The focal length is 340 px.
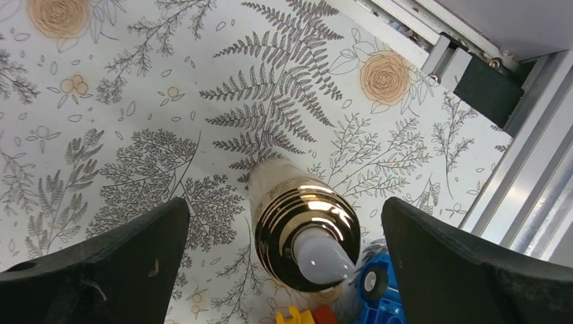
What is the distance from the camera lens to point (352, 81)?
0.861ft

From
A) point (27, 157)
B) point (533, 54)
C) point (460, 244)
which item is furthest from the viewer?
point (533, 54)

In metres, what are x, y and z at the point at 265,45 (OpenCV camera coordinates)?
(-0.016, -0.086, 0.252)

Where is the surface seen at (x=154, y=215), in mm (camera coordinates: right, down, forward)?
(-45, 19, 117)

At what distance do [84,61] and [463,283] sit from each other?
10.26 inches

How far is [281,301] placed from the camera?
272mm

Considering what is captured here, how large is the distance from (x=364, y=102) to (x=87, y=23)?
20.7 centimetres

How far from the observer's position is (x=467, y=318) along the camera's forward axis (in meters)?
0.08

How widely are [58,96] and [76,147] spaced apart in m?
0.04

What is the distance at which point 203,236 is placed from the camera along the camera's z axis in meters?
0.26

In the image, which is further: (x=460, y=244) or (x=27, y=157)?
(x=27, y=157)

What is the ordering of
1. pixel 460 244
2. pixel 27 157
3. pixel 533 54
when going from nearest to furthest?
pixel 460 244
pixel 27 157
pixel 533 54

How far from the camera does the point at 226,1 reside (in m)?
0.24

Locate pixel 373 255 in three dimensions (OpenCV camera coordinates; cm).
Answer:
(7.1, 7.6, 27.7)

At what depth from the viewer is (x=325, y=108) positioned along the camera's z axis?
26.2 centimetres

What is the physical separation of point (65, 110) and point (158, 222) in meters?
0.18

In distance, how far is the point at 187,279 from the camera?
261mm

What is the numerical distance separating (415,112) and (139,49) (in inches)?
8.42

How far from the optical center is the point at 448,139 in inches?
10.91

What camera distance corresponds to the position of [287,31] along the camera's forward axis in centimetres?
25.3

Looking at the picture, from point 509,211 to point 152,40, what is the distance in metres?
0.32

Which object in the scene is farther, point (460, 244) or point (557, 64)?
point (557, 64)

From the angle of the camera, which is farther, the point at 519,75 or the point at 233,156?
the point at 519,75
